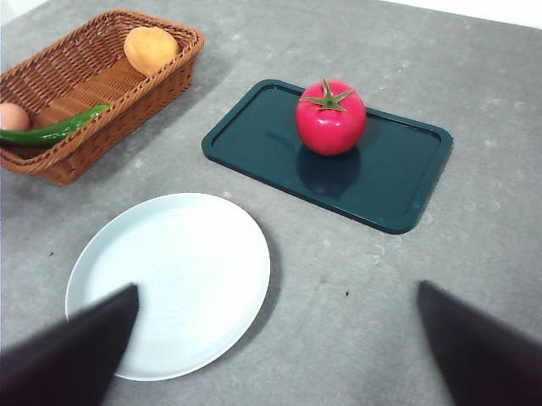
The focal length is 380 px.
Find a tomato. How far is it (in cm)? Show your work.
Position in the image: (329, 118)
Opposite edges: (331, 80), (331, 155)
Size in pixels = 155 - 80 = 75 px
Real size ≈ 8.2 cm
Distance = focal length × real size / size in pixels = 380 × 8.2 / 75 = 41.5 cm
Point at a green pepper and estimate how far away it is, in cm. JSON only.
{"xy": [52, 134], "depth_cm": 45.1}
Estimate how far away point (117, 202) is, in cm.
43.0
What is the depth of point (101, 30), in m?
0.567
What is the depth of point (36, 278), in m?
0.378
